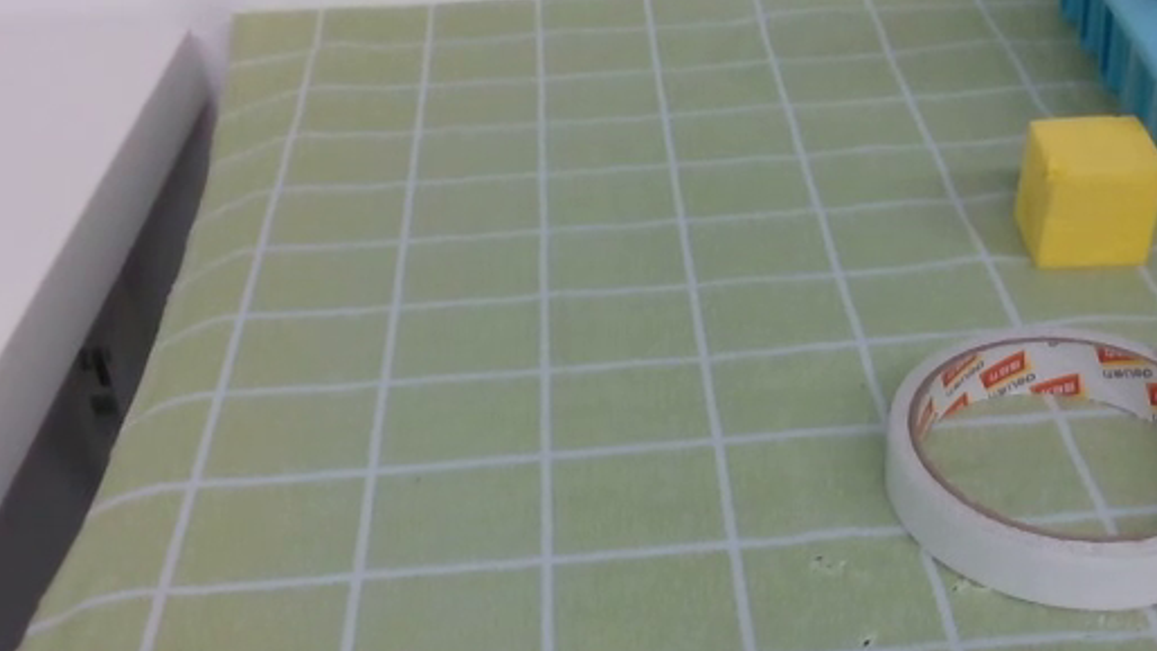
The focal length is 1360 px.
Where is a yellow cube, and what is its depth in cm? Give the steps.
Pixel: (1092, 174)
Edges: (1091, 118), (1091, 264)
Size in pixels = 264 − 118 = 146 px
Physical size ≈ 4.9 cm
Depth = focal length × physical size / size in pixels = 1360 × 4.9 / 146 = 45.6 cm
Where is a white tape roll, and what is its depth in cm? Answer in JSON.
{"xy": [1023, 562], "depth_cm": 34.0}
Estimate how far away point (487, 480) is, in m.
0.391
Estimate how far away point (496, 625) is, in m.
0.346
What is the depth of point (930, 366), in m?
0.395
